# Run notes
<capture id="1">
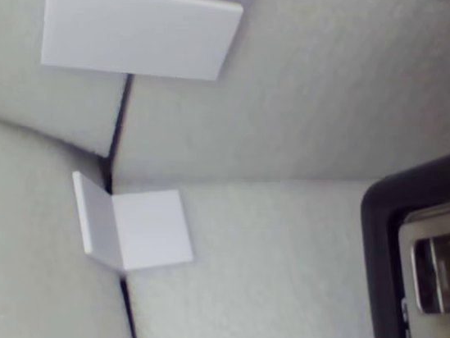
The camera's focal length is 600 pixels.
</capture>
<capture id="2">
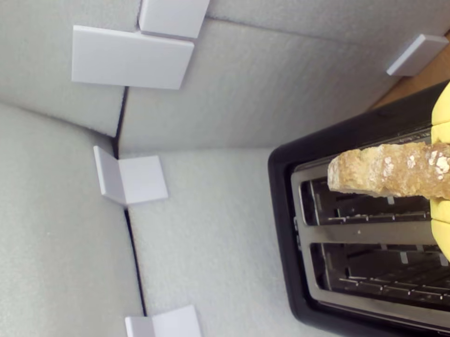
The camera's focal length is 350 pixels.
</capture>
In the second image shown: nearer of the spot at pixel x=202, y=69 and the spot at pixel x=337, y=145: spot at pixel x=337, y=145
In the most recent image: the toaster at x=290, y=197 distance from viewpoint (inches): 17.7
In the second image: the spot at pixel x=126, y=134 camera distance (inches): 20.8
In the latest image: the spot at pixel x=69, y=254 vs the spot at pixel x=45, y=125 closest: spot at pixel x=69, y=254
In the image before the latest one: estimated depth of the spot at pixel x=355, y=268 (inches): 24.0
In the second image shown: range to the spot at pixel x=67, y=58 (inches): 15.7
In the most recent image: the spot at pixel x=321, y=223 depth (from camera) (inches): 16.3
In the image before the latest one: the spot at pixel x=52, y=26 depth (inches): 17.3
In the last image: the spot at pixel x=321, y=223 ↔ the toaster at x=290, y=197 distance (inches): 2.2
